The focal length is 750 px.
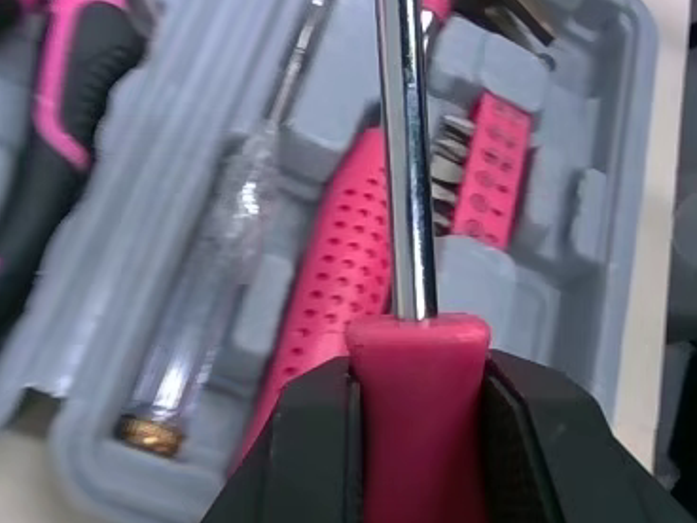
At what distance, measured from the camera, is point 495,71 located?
0.21 meters

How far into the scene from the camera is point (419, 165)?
0.09 metres

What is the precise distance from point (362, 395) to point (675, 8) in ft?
0.82

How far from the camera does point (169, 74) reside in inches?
6.94

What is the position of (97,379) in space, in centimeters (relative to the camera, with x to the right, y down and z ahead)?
(-4.9, 2.4, 14.5)

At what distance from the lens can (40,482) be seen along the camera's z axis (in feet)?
0.49

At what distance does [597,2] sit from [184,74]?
0.14m

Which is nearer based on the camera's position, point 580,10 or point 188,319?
point 188,319

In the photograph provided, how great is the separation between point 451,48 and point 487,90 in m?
0.02

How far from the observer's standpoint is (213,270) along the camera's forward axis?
0.546 feet

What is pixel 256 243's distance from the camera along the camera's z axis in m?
0.17

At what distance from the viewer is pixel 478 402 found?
87mm

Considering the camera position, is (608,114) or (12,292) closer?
(12,292)

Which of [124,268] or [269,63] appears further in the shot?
[269,63]

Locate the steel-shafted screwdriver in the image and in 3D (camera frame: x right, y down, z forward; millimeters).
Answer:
[402, 144], at (7, -14, 93)

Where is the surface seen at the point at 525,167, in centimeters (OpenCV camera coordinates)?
(4.9, -2.5, 20.8)

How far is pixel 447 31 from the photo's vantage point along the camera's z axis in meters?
0.21
